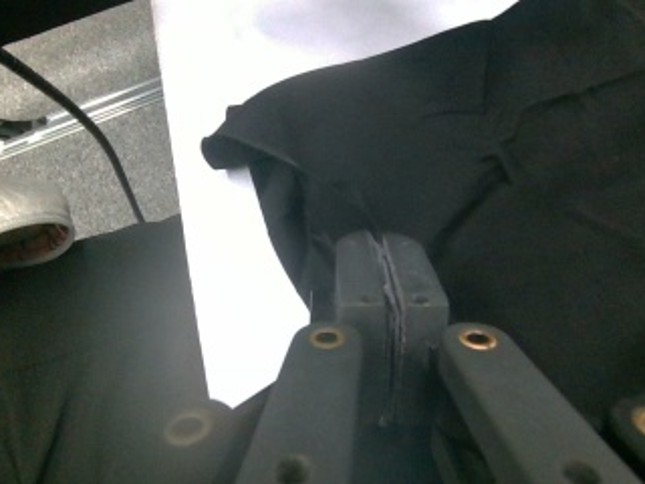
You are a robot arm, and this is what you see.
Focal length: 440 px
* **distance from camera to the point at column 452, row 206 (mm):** 135
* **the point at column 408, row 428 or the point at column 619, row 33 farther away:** point at column 619, row 33
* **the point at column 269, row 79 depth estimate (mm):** 171
